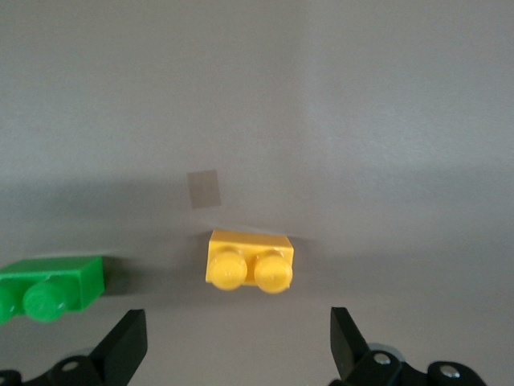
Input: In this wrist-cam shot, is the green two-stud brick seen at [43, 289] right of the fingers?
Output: no
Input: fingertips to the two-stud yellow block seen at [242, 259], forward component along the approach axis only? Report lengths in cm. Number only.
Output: 5.5
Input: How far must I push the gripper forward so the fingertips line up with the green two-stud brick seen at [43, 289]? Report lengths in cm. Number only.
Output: 3.5
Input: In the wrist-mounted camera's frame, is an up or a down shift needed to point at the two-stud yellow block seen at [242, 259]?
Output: up
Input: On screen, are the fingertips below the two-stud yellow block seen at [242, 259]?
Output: yes
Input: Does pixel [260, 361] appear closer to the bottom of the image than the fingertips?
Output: yes
